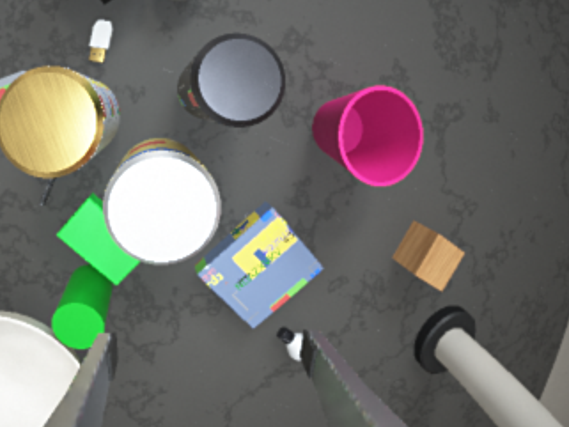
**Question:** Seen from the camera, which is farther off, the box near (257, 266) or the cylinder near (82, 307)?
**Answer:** box

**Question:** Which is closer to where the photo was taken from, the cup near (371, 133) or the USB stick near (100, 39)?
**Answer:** USB stick

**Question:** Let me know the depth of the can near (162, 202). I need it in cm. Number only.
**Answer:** 24.1

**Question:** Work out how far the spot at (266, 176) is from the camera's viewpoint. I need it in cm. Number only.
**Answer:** 37.2

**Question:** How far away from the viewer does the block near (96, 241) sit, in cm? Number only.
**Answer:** 31.6

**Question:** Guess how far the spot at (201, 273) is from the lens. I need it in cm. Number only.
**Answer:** 35.1

